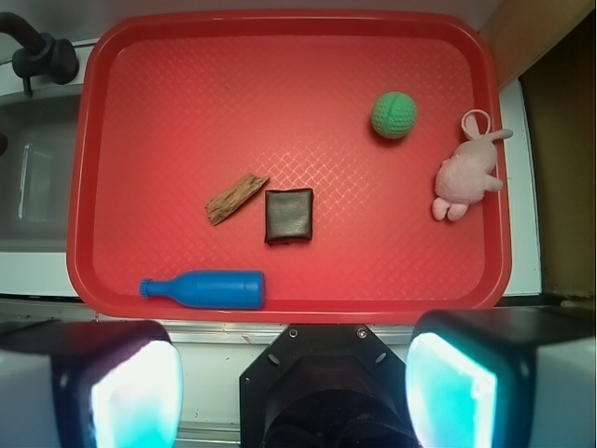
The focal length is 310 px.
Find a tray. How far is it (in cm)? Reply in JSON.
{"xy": [167, 112], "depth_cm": 30.9}
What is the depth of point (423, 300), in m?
0.284
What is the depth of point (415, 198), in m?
0.294
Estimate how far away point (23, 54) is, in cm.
28.6
